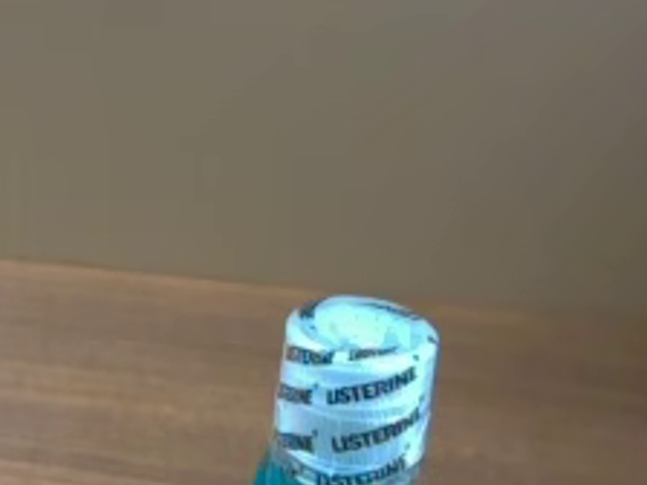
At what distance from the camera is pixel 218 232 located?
2.012ft

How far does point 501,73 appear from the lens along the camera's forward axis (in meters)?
0.57

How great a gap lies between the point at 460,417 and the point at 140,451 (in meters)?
0.17

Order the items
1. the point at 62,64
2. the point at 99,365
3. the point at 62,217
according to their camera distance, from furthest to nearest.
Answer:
the point at 62,217
the point at 62,64
the point at 99,365

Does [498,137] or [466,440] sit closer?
[466,440]

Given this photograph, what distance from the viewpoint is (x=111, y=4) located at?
0.56 meters

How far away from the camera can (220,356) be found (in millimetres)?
533

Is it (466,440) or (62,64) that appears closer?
(466,440)

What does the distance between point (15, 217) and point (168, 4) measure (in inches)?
6.98

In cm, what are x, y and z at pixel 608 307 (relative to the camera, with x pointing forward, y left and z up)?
(62.9, -17.5, -4.2)

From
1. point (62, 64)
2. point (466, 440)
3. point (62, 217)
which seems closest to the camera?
point (466, 440)

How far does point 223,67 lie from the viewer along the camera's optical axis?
0.57 meters

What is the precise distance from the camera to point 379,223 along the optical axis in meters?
0.61

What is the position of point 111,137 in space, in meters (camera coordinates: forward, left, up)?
(0.588, 0.136, 0.067)

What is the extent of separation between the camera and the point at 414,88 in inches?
22.62

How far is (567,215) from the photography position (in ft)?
1.98

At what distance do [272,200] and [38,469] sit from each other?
25.0 centimetres

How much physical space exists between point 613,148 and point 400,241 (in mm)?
133

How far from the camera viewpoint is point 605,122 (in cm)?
58.2

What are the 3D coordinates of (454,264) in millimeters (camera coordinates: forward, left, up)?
(619, -80, -15)

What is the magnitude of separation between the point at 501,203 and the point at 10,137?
312 mm

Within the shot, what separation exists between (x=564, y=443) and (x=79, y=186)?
33.0 centimetres

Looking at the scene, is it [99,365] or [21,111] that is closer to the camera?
[99,365]
